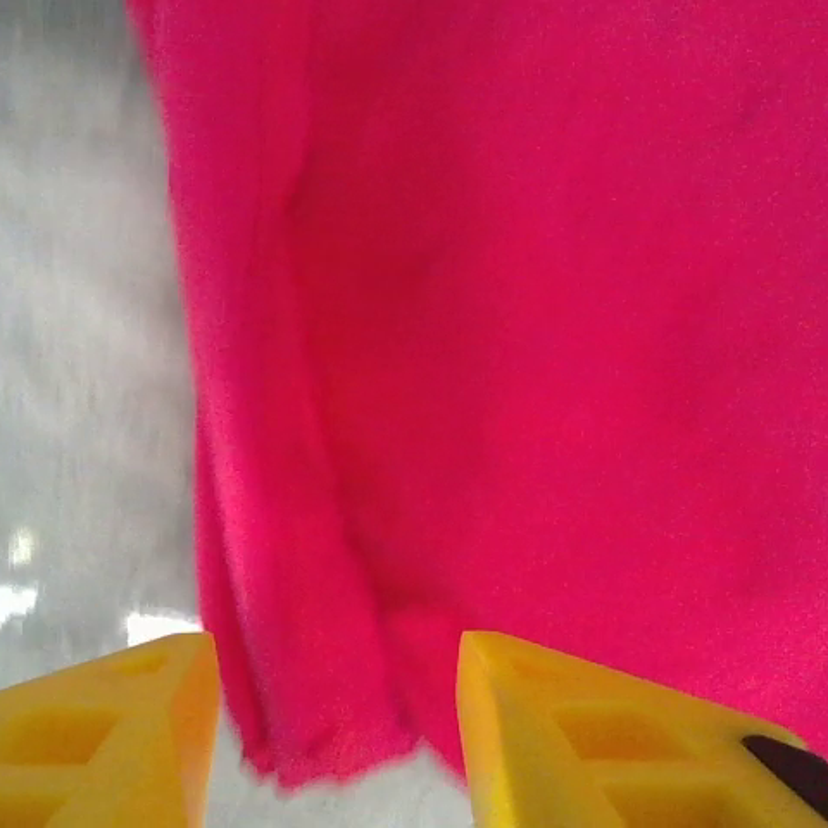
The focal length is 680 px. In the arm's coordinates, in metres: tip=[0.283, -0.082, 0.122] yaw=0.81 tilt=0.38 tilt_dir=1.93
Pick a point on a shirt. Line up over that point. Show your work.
Shirt: at (526, 311)
Spot straight below the gripper: (281, 516)
Offset right in the picture ≈ 0.069 m
Offset up in the picture ≈ 0.053 m
Picture right, in the arm's axes = (cos(yaw), sin(yaw)) = (cos(0.81), sin(0.81)) = (0.689, 0.724)
Picture up, in the arm's axes = (-sin(yaw), cos(yaw)) = (-0.724, 0.689)
Move = offset right × picture right + offset up × picture up = 0.069 × (0.689, 0.724) + 0.053 × (-0.724, 0.689) = (0.009, 0.086) m
Goal = tip + move = (0.283, -0.082) + (0.009, 0.086) = (0.292, 0.004) m
Length of the move = √(0.009² + 0.086²) = 0.086 m
Lined up to begin with (within 0.02 m)? 0.086 ≥ 0.02, so no
